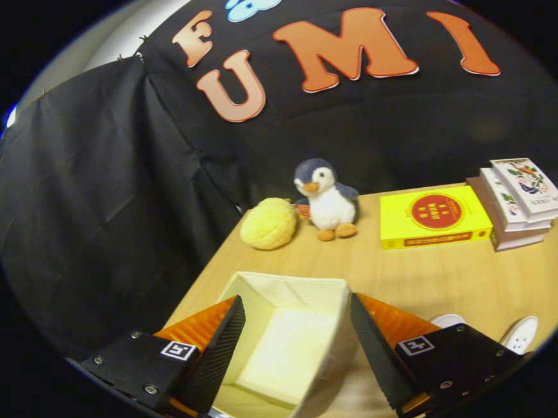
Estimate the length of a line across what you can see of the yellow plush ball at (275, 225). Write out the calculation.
Real size: about 15.1 cm
Endpoints: (243, 217), (296, 230)
Apparent size = sqrt((296 - 243)^2 + (230 - 217)^2) = 55 px
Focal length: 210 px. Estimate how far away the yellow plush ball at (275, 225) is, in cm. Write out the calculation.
Depth = focal length * real size / apparent size = 210 * 15.1 / 55 = 57.7 cm
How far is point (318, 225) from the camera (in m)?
0.541
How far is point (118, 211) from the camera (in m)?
0.702
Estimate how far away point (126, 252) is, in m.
0.711
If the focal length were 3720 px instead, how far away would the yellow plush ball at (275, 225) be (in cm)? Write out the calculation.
Depth = focal length * real size / apparent size = 3720 * 15.1 / 55 = 1021.3 cm
